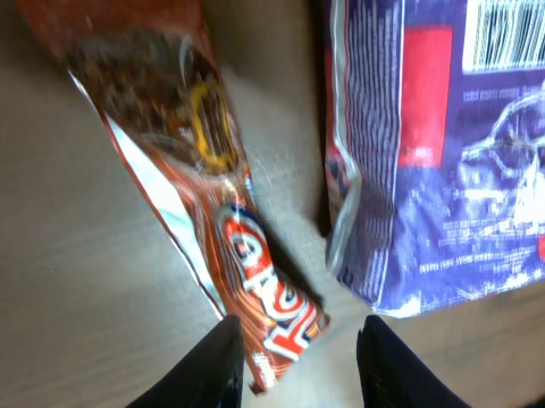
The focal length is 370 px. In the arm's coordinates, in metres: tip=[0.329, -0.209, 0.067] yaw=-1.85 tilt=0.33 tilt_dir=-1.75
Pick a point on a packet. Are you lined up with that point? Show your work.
Packet: at (130, 44)
Spot straight below the gripper: (250, 235)
Error right in the picture ≈ -0.032 m
Error up in the picture ≈ 0.068 m
Picture right, in the arm's axes = (cos(yaw), sin(yaw)) = (cos(-1.85), sin(-1.85)) = (-0.276, -0.961)
Picture up, in the arm's axes = (-sin(yaw), cos(yaw)) = (0.961, -0.276)
Move = error right × picture right + error up × picture up = -0.032 × (-0.276, -0.961) + 0.068 × (0.961, -0.276) = (0.074, 0.012) m
New position = tip + move = (0.329, -0.209) + (0.074, 0.012) = (0.403, -0.197) m
Length of the move = √(0.074² + 0.012²) = 0.075 m
Lined up (within 0.02 m)? 0.075 ≥ 0.02, so no
